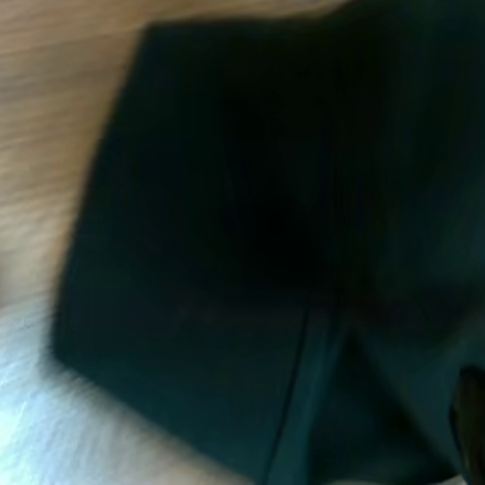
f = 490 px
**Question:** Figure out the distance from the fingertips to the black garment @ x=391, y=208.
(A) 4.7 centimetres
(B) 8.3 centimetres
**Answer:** (B)

